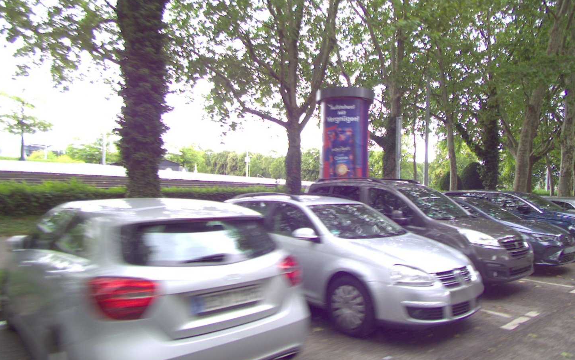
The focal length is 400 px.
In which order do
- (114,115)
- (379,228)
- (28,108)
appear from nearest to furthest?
(379,228) → (114,115) → (28,108)

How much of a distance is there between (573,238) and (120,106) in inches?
514

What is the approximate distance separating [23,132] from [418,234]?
41.3 metres

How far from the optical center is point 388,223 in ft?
18.5

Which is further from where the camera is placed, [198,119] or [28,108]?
[28,108]

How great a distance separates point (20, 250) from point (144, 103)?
10.1m

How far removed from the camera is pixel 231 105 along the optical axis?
20920 millimetres

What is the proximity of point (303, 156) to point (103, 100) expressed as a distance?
10.1m

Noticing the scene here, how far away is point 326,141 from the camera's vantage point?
10.8 m

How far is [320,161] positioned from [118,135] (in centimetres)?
769

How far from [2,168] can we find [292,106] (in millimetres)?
16902

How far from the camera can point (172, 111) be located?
46.0 feet

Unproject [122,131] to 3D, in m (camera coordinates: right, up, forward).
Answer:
(-5.45, 1.55, 13.39)

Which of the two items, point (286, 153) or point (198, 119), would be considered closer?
point (286, 153)

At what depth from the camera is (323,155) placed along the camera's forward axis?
36.0 feet

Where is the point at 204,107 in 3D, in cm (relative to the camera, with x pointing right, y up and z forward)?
(-500, 420, 2418)

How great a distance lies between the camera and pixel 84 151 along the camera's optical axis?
7442 centimetres

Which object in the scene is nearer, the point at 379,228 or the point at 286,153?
the point at 379,228

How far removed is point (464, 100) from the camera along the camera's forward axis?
33.7m

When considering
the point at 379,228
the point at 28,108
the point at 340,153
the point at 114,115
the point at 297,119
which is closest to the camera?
the point at 379,228

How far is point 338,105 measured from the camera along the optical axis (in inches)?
416

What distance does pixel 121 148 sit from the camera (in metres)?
13.9

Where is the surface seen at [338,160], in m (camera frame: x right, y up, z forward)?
(1.36, 0.49, 10.58)
